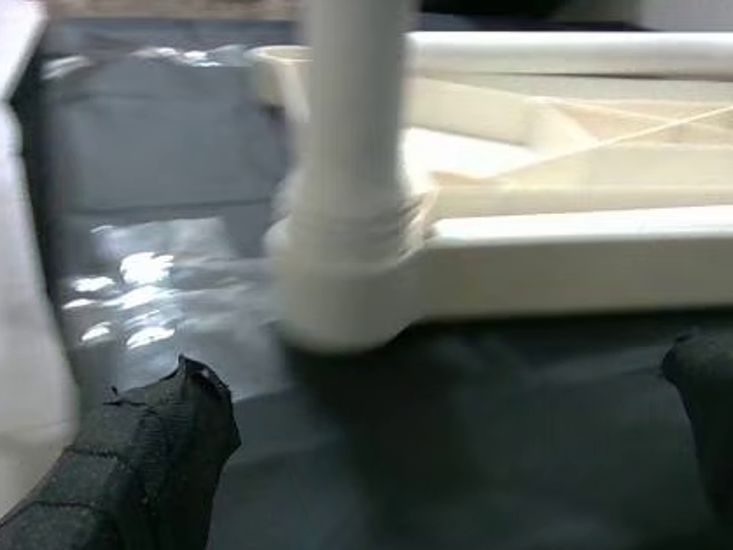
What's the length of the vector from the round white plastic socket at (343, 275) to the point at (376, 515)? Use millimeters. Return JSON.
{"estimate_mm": 78}

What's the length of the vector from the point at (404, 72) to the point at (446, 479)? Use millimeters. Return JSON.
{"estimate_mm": 124}

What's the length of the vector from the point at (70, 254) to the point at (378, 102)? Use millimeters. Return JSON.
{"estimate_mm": 163}

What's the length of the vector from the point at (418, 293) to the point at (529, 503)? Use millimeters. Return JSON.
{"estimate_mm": 86}

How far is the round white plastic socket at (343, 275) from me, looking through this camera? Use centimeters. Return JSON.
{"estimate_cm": 22.8}

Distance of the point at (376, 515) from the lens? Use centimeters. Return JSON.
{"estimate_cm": 18.2}

